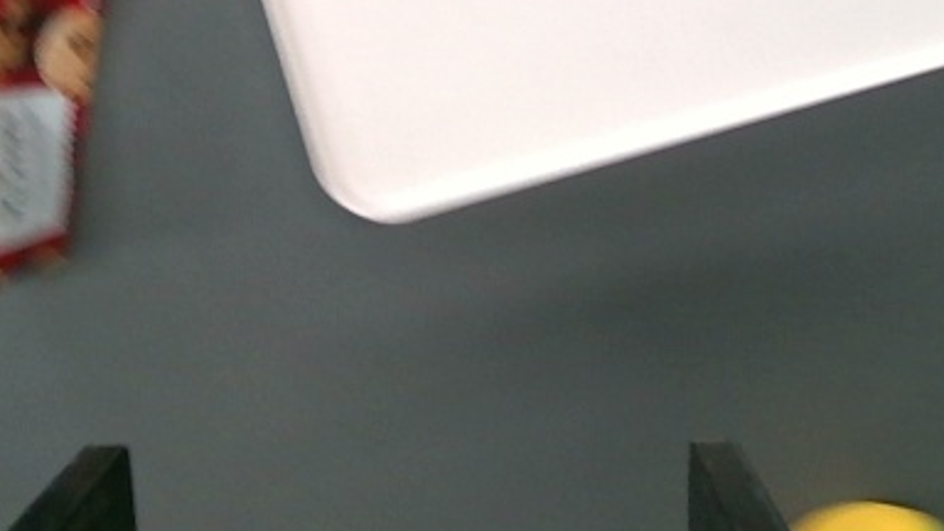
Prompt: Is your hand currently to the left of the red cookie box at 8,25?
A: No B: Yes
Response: A

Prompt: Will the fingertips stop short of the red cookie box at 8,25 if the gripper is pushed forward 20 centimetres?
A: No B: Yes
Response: B

